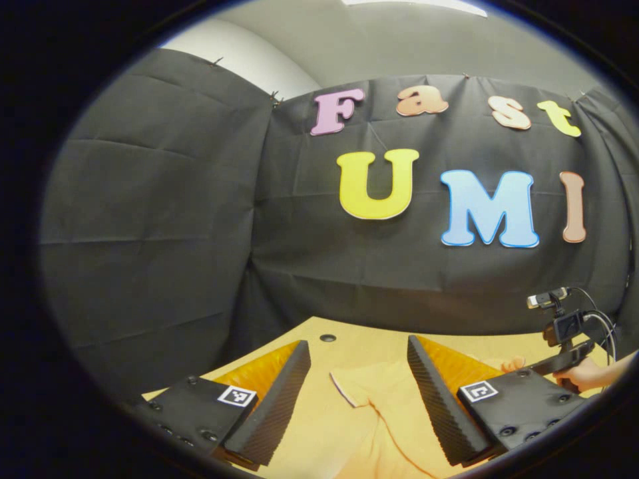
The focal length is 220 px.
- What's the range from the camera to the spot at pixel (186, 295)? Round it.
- 79 centimeters
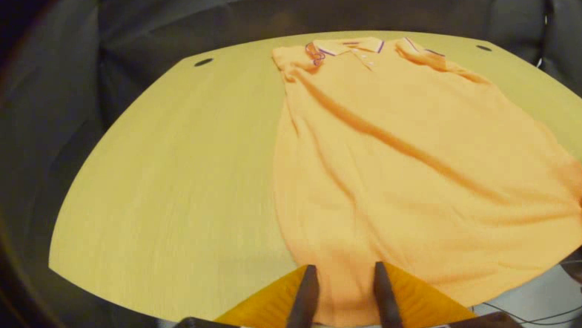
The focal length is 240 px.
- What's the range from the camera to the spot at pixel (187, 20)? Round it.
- 66 centimeters
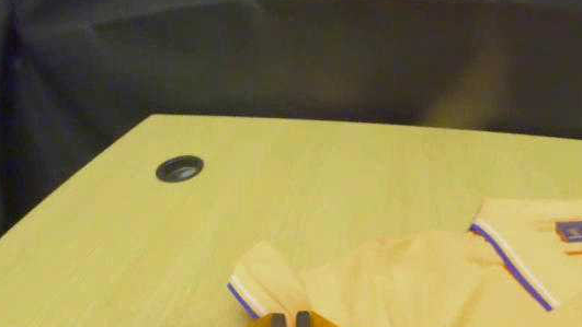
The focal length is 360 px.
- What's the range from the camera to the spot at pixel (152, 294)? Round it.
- 22 centimeters
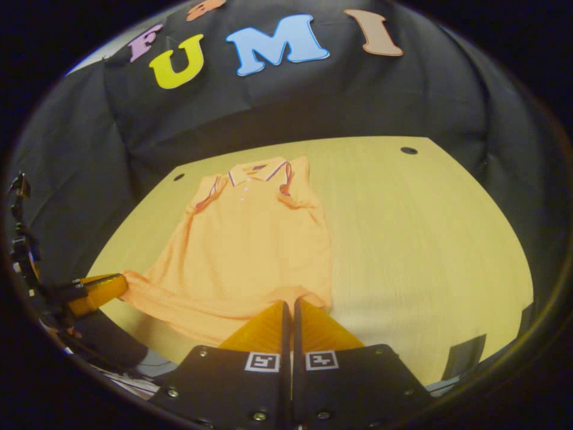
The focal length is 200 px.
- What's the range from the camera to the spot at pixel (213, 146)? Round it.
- 72 centimeters
